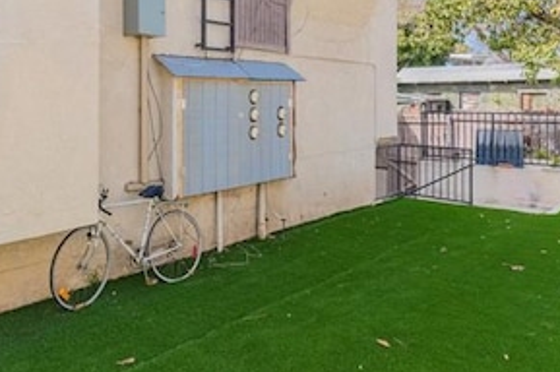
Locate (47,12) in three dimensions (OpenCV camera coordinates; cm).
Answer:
(-187, -139, 394)

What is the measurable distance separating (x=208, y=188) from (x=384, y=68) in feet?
17.4

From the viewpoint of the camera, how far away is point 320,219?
8.52 metres

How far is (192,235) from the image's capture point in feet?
20.2

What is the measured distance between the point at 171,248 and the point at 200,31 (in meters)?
2.51

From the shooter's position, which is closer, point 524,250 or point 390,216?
point 524,250

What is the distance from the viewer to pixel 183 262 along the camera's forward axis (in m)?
6.14

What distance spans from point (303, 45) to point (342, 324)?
14.7 feet

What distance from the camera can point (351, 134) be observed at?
362 inches

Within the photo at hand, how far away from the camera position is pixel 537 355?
14.4 ft

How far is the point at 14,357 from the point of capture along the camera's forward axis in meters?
3.82

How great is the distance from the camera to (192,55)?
605cm

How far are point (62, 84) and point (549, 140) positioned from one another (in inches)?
462

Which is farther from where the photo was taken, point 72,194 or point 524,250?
point 524,250

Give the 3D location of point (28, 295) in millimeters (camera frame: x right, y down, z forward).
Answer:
(-2268, 969, 4734)

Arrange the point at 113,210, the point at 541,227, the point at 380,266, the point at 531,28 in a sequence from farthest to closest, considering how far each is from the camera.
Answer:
1. the point at 531,28
2. the point at 541,227
3. the point at 380,266
4. the point at 113,210

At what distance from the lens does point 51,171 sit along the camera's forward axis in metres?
4.19

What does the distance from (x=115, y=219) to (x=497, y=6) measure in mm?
14924

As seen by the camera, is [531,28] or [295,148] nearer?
[295,148]

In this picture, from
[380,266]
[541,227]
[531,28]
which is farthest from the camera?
[531,28]

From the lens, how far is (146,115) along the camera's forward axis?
555 centimetres

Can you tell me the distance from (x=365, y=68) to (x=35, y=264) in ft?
21.4

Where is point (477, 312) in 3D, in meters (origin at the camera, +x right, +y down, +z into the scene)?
(1.62, 1.02, 5.11)
